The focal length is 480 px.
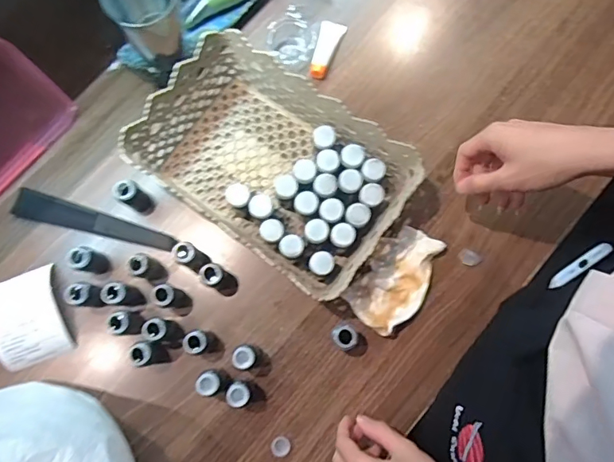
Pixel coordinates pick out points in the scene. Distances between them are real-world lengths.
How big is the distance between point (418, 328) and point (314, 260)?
15.5cm

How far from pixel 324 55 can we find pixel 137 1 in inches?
9.14

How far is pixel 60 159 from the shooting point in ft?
2.04

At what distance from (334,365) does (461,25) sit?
48.3 cm

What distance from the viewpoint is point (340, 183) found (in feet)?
1.81

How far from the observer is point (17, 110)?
0.57 m

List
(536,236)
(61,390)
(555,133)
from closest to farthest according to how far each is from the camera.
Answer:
(555,133), (61,390), (536,236)

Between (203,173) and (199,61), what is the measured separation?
13.5 cm

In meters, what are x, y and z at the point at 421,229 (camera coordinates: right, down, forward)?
(0.142, -0.001, 0.591)

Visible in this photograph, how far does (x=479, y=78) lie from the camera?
63.5cm

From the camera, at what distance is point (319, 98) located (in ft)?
1.79

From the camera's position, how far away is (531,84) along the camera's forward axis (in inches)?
24.92

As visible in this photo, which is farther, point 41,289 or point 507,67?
point 507,67

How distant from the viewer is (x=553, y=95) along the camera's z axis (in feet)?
2.06

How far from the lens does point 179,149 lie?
62.0 centimetres

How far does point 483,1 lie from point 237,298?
522mm

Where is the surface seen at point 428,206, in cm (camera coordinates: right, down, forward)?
(15.3, -3.1, 59.9)

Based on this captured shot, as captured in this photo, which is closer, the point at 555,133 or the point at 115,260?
the point at 555,133

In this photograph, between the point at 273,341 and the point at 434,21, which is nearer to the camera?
the point at 273,341

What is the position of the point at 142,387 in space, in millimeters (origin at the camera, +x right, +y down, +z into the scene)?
(-195, 185, 565)

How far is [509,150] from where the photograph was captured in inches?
17.40

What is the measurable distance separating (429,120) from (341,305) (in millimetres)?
266

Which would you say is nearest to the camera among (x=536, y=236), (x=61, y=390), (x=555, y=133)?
(x=555, y=133)
